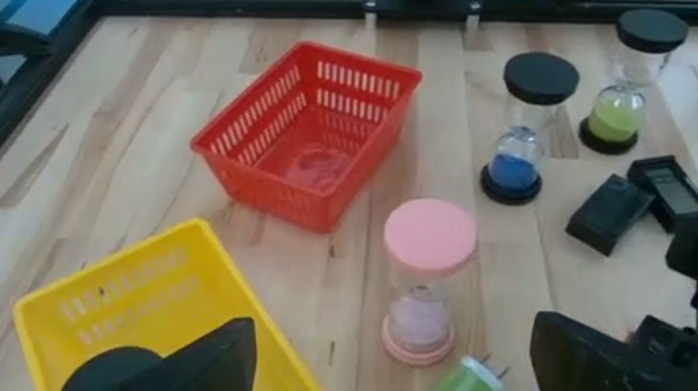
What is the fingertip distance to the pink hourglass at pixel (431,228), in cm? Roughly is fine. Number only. 15
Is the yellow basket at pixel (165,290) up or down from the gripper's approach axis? down
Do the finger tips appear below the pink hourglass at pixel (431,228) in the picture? Yes
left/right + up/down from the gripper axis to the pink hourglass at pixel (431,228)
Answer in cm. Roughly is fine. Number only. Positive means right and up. 3, -2
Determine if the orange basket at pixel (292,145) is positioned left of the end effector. Yes
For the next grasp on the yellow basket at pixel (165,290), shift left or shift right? left
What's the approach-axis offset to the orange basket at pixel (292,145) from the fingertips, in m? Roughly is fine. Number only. 0.35
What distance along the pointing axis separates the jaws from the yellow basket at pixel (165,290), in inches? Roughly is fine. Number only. 8
